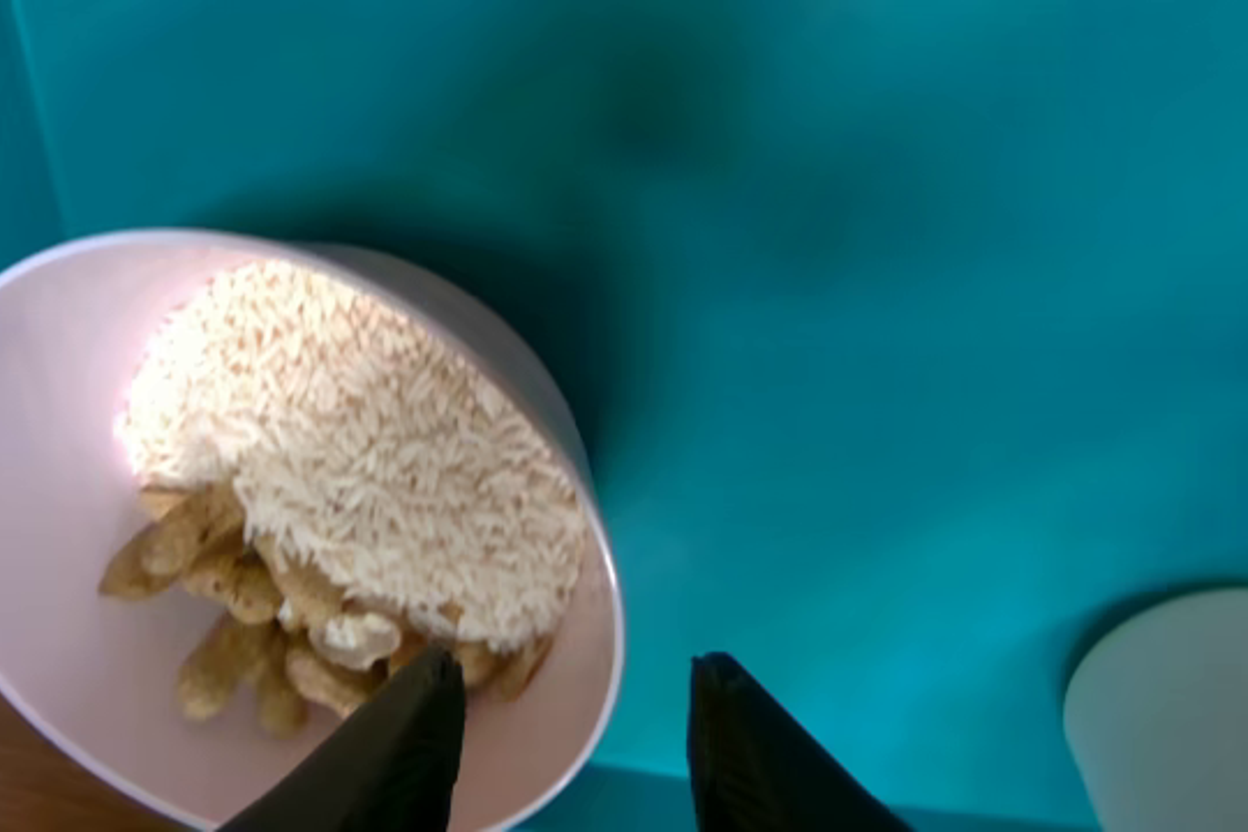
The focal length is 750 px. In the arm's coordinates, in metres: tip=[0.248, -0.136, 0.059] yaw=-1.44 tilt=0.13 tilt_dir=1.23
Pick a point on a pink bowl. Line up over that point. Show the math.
Pink bowl: pixel (17, 484)
Spot straight below the gripper: (611, 464)
Offset right in the image ~ -0.104 m
Offset up in the image ~ 0.006 m (measured parallel to the ground, though from here the point appears below the landing spot)
Image right, in the arm's axes = (cos(yaw), sin(yaw)) = (cos(-1.44), sin(-1.44)) = (0.130, -0.991)
Image up, in the arm's axes = (-sin(yaw), cos(yaw)) = (0.991, 0.130)
Move = offset right * image right + offset up * image up = -0.104 * (0.130, -0.991) + 0.006 * (0.991, 0.130) = (-0.008, 0.104) m
Target = tip + move = (0.248, -0.136) + (-0.008, 0.104) = (0.240, -0.032) m
Distance to move = sqrt((-0.008)**2 + 0.104**2) = 0.104 m
Lined up before the move (within 0.02 m)? 0.104 >= 0.02, so no
